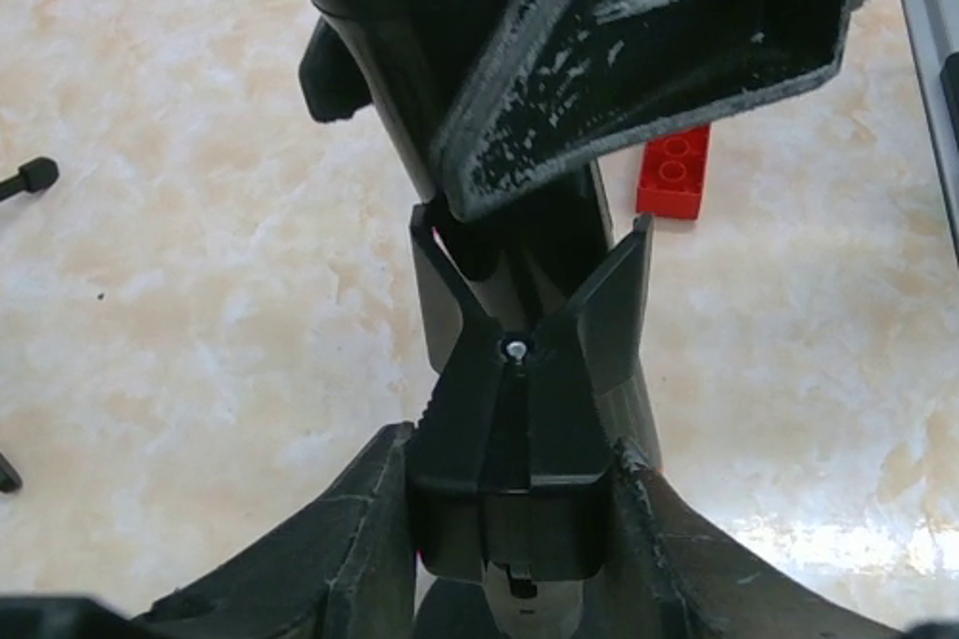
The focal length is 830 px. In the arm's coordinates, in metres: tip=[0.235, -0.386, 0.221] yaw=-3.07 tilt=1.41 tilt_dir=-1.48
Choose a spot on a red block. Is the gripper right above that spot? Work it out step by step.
Red block: pixel (672, 175)
Spot straight below the gripper: (508, 457)
Offset right in the image: about 0.059 m
Offset up in the image: about 0.228 m
Image right, in the arm's axes = (cos(yaw), sin(yaw)) = (cos(-3.07), sin(-3.07)) = (-0.997, -0.072)
Image up, in the arm's axes = (-sin(yaw), cos(yaw)) = (0.072, -0.997)
Move = offset right * image right + offset up * image up = 0.059 * (-0.997, -0.072) + 0.228 * (0.072, -0.997) = (-0.042, -0.232) m
Goal = tip + move = (0.235, -0.386) + (-0.042, -0.232) = (0.193, -0.618) m
Length of the move = sqrt((-0.042)^2 + (-0.232)^2) = 0.236 m
Lined up (within 0.02 m)? 0.236 >= 0.02, so no
